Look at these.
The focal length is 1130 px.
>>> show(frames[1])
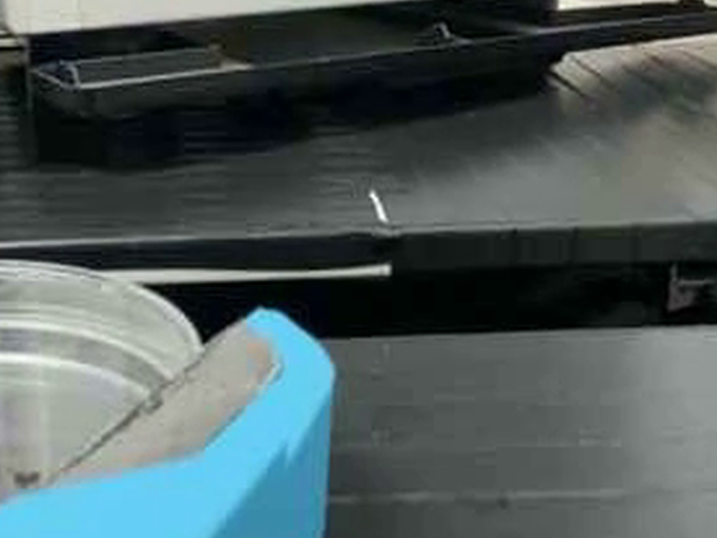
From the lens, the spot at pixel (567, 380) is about 235 millimetres away.
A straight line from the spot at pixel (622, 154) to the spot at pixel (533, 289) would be 80 millimetres long.
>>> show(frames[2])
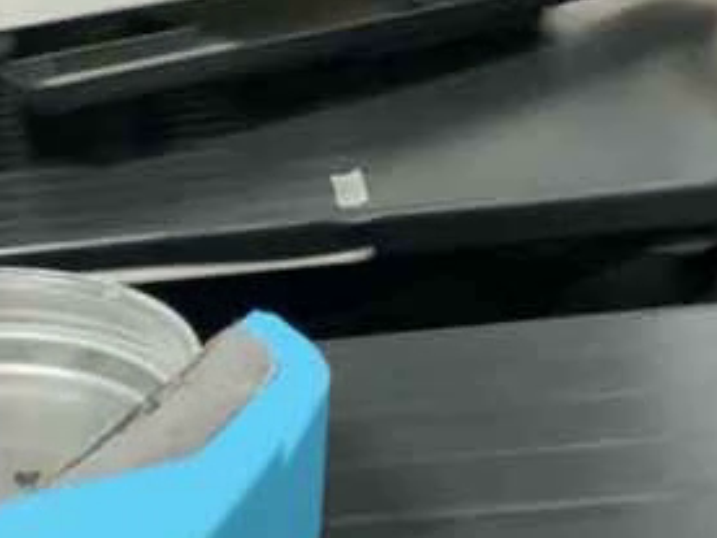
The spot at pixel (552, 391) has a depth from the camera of 207 millimetres.
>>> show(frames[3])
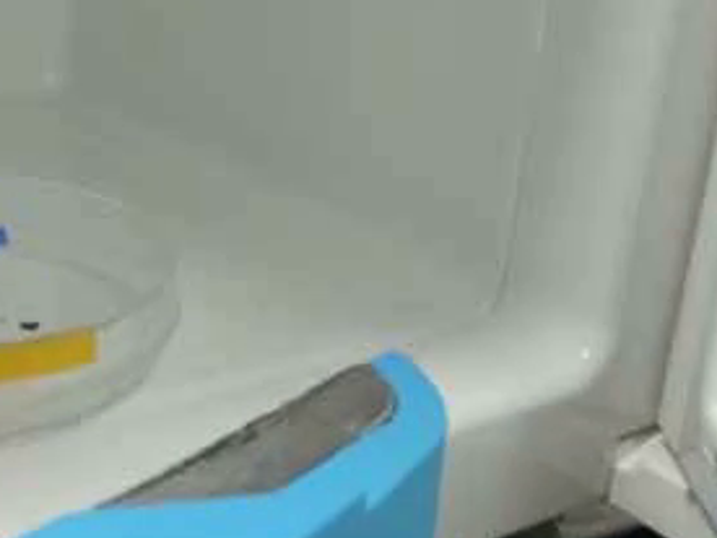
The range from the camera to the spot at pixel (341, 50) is 305 millimetres.
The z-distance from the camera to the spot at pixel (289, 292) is 289 millimetres.
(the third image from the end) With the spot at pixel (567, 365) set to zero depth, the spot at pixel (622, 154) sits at 140 millimetres.
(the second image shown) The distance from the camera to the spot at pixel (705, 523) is 173 millimetres.
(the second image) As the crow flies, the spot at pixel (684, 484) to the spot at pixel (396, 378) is 53 millimetres.
